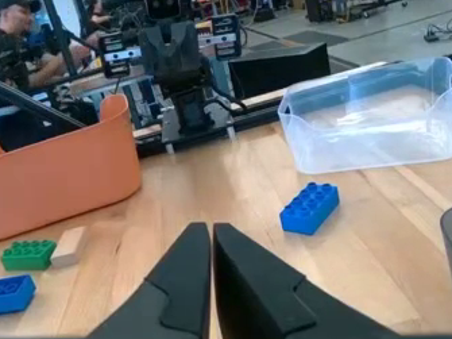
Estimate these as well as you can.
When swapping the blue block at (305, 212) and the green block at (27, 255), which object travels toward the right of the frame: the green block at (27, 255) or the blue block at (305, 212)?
The green block
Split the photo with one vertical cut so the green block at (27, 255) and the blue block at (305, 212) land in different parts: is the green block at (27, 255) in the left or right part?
Left
